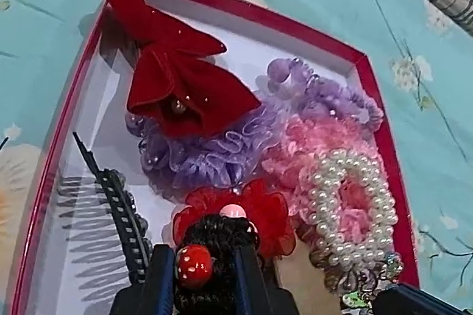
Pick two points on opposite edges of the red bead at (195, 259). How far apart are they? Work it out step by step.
Real size ≈ 1.4 cm
Edge pixels: (195, 244), (195, 288)
Size in the image = 288 - 244 = 44 px
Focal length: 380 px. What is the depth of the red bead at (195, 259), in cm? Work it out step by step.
Depth = focal length * real size / size in the image = 380 * 1.4 / 44 = 12.1 cm
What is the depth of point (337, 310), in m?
0.164
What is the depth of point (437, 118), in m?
0.341
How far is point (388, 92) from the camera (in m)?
0.326
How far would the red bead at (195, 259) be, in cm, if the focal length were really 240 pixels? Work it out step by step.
Depth = focal length * real size / size in the image = 240 * 1.4 / 44 = 7.6 cm
